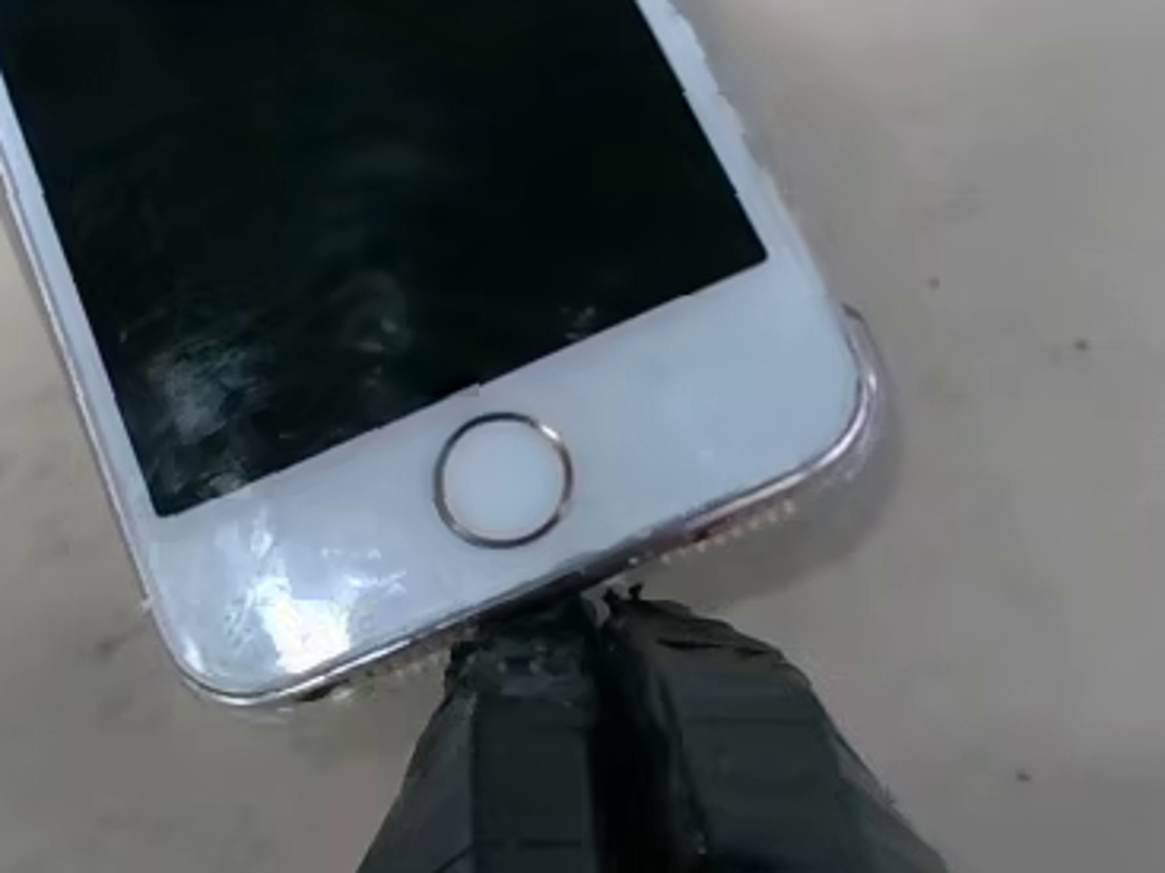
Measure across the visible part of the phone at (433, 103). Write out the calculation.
Real span ≈ 5.9 cm
Edges: (27, 262), (675, 9)
Span in pixels = √((675 − 27)² + (262 − 9)²) = 696 px
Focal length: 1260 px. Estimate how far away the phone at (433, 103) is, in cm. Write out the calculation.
Depth = focal length × real span / span in pixels = 1260 × 5.9 / 696 = 10.7 cm
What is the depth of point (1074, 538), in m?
0.105
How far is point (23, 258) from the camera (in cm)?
10.9
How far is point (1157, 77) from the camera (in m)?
0.110
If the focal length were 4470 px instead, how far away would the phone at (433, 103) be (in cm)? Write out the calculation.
Depth = focal length × real span / span in pixels = 4470 × 5.9 / 696 = 37.9 cm
